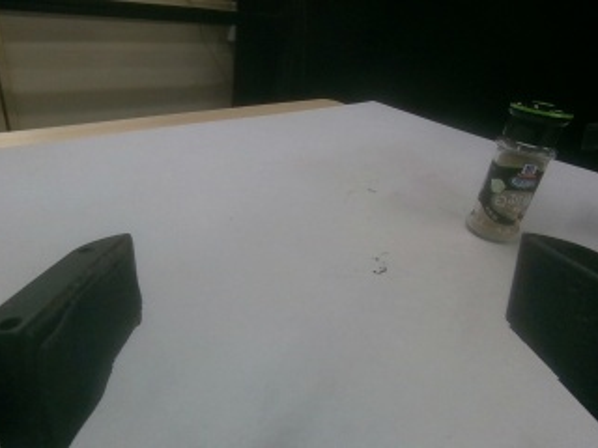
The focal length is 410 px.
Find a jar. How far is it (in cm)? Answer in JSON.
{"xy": [518, 172], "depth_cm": 30.7}
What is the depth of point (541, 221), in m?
0.378
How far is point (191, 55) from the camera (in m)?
1.650
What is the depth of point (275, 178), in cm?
38.0
